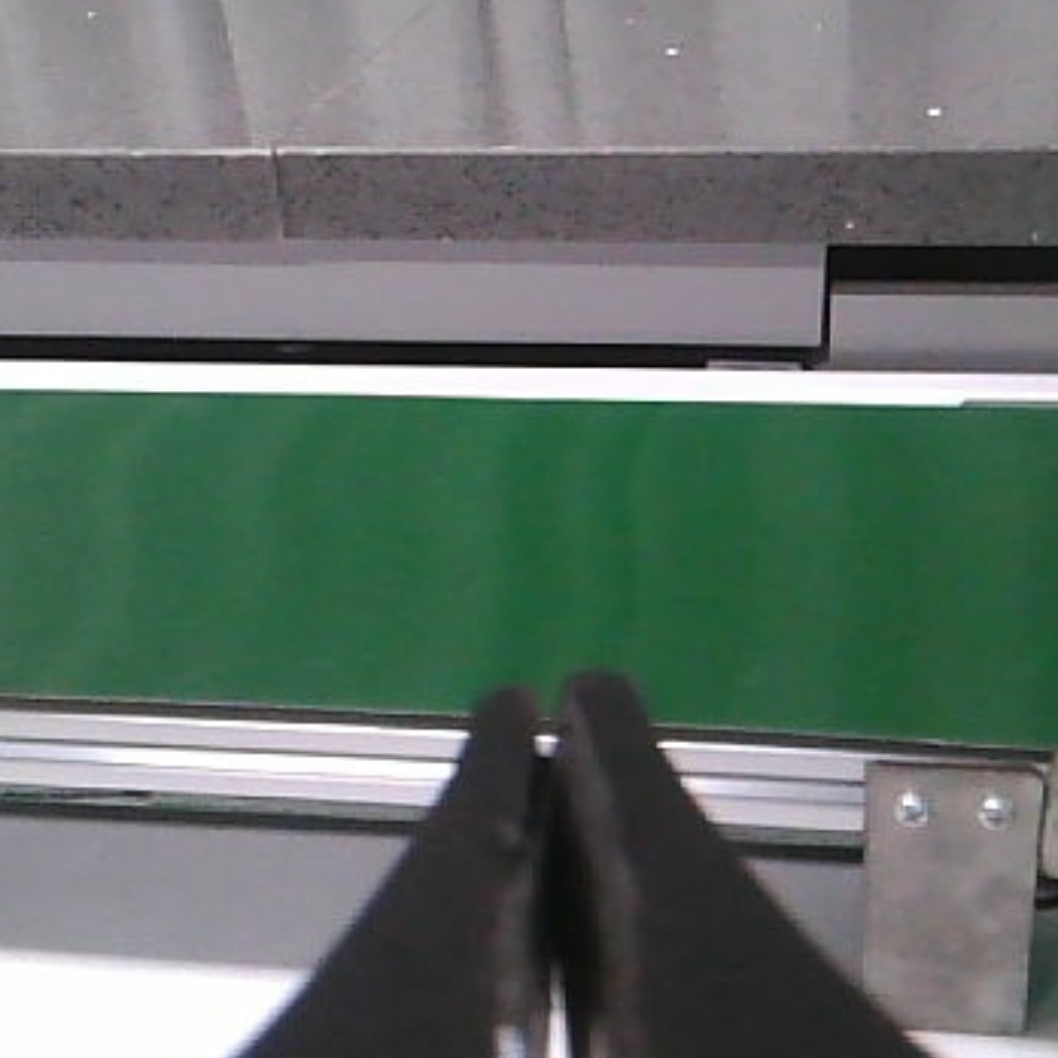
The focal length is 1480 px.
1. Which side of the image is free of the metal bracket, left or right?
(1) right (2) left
2
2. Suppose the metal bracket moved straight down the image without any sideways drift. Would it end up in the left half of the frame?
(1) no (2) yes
1
